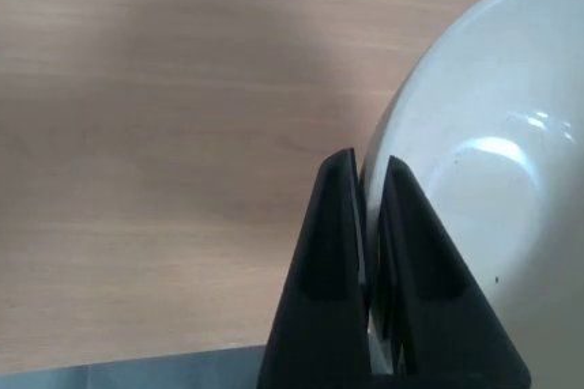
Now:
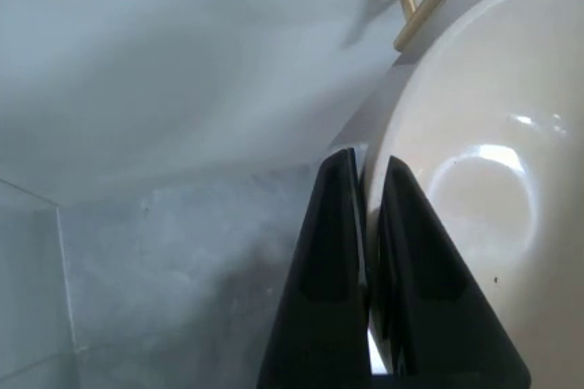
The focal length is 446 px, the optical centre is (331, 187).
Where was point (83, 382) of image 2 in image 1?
out of view
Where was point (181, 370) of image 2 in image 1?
out of view
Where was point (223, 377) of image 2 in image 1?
out of view
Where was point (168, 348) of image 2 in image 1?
out of view
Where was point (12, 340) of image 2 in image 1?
out of view
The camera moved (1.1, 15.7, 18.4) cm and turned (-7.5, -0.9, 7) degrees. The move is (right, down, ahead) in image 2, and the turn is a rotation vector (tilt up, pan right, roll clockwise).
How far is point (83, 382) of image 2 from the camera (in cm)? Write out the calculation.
Match in image 1: out of view, so can't triangulate
Depth by eye ≈ 73.3 cm
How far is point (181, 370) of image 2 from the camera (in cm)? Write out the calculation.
Match in image 1: out of view, so can't triangulate
Depth by eye ≈ 77.7 cm
